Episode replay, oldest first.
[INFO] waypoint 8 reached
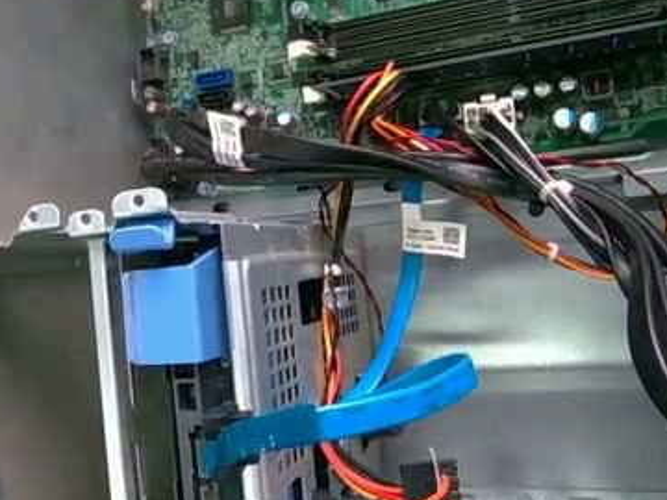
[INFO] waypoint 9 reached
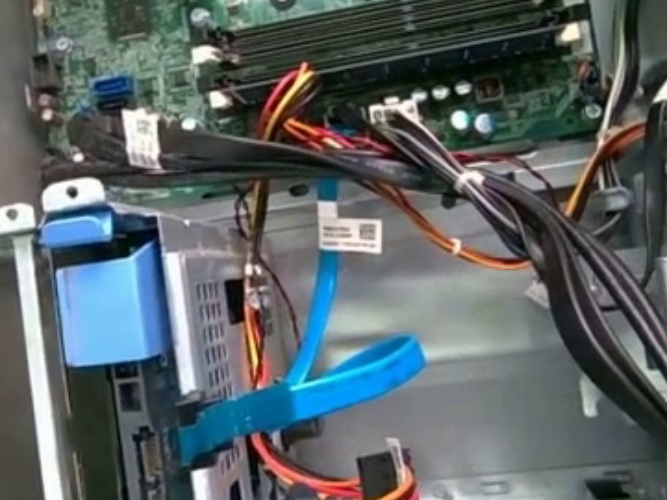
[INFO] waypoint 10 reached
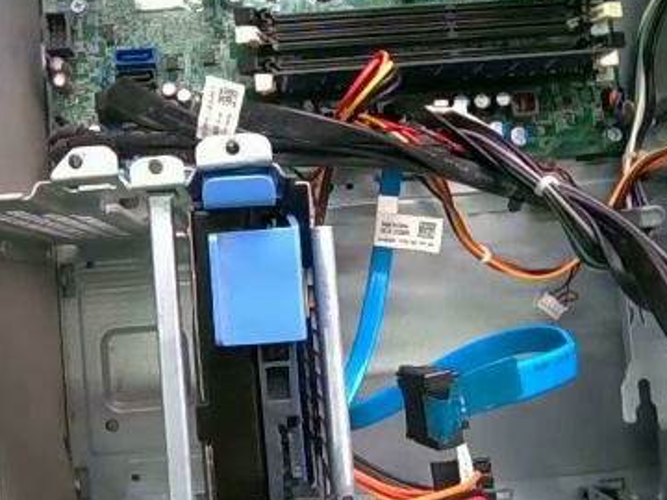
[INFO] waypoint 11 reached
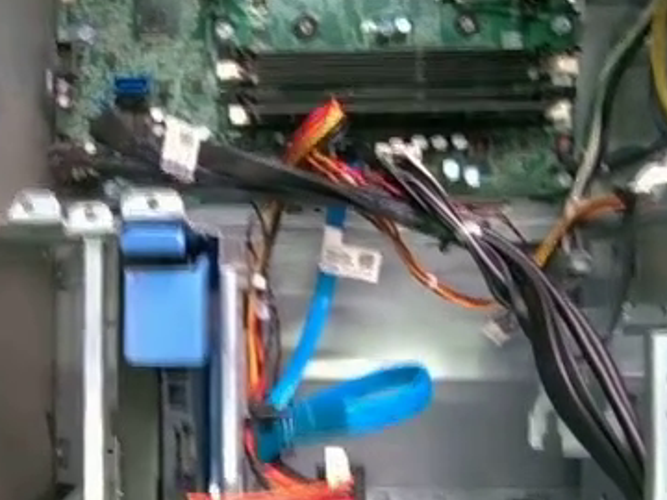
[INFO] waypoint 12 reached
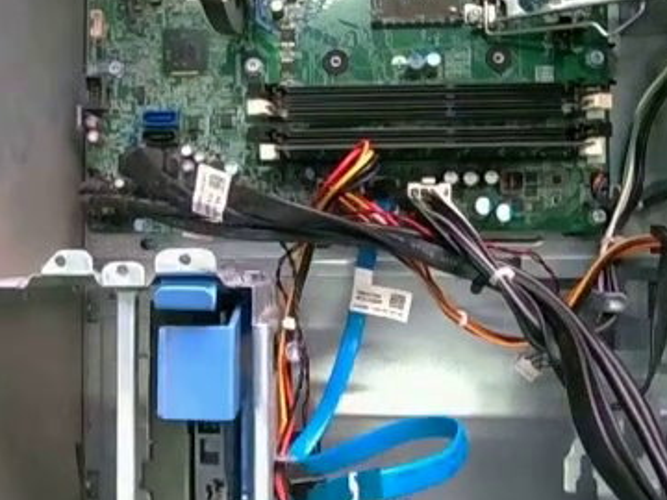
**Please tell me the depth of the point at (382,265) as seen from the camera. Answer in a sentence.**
It's 355 millimeters away.

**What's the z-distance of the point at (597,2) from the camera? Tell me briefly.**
Around 326 millimeters.

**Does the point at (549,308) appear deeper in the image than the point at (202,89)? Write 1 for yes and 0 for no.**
0

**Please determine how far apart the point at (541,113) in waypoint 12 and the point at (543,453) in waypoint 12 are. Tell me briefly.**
Just about 159 millimeters.

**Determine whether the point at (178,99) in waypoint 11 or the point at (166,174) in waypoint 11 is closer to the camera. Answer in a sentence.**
I'd say the point at (166,174) in waypoint 11.

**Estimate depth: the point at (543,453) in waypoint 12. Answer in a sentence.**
That's 359 millimeters.

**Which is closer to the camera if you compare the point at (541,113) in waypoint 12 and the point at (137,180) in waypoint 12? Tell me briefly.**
Should be the point at (137,180) in waypoint 12.

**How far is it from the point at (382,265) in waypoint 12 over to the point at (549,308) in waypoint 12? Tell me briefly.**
About 96 millimeters, straight-line.

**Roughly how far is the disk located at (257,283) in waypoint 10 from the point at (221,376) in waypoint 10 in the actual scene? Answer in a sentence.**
The distance is about 23 millimeters.

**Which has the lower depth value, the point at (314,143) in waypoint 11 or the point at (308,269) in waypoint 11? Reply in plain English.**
The point at (314,143) in waypoint 11, by the look of it.

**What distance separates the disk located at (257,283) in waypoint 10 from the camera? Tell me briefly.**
167 millimeters or so.

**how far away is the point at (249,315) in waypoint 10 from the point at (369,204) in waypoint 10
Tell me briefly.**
Roughly 168 millimeters in a straight line.

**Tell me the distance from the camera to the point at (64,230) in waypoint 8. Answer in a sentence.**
The point at (64,230) in waypoint 8 sits about 211 millimeters away.

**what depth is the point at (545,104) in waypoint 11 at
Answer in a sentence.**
The camera is 333 millimeters from the point at (545,104) in waypoint 11.

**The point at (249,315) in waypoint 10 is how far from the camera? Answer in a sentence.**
The camera is 166 millimeters from the point at (249,315) in waypoint 10.

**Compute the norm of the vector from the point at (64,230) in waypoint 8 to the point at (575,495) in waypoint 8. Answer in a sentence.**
I get 235 millimeters.

